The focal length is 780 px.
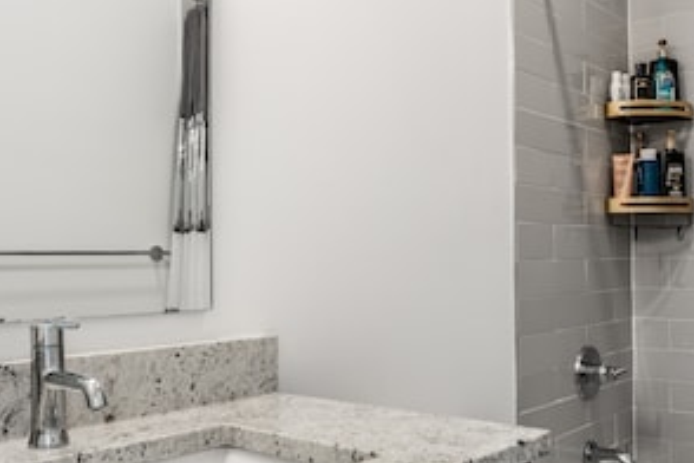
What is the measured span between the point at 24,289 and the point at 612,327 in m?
1.79

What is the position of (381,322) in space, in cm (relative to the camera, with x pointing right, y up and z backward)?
(8, -19, -165)

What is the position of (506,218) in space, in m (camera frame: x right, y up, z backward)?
(0.41, 0.03, -1.96)

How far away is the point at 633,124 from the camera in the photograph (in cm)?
247

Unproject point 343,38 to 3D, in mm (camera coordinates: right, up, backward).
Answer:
(-1, 393, -1631)

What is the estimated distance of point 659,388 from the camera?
96.9 inches

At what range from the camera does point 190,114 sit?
142 cm

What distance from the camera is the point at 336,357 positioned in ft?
5.14

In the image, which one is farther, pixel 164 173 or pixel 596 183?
pixel 596 183

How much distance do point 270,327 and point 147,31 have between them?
0.56m

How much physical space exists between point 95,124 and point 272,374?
1.74 feet

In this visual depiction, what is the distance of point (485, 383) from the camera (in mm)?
1885

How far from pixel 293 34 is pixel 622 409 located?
1.63m

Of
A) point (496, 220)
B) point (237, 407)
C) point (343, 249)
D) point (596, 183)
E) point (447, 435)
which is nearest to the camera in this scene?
point (447, 435)

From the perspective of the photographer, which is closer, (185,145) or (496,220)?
(185,145)

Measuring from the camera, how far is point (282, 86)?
5.05ft

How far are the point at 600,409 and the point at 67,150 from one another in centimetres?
172

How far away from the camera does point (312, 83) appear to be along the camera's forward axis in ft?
5.19

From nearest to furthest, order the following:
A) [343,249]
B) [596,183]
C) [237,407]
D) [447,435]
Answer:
1. [447,435]
2. [237,407]
3. [343,249]
4. [596,183]

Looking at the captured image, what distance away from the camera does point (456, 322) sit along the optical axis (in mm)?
1826

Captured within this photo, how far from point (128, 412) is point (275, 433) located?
25 cm

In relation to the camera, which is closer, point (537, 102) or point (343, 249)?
point (343, 249)

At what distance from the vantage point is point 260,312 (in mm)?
1476
